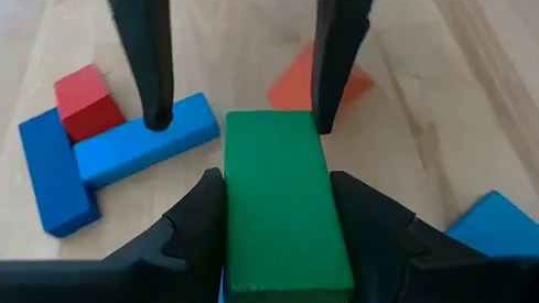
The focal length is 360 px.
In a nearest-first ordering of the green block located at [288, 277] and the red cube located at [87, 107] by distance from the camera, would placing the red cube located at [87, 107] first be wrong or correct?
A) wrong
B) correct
A
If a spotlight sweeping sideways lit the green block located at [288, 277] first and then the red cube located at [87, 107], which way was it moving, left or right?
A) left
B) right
A
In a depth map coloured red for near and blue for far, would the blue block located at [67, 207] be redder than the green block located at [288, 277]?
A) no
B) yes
A
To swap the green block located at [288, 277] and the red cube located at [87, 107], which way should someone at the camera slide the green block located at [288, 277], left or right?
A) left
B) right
A
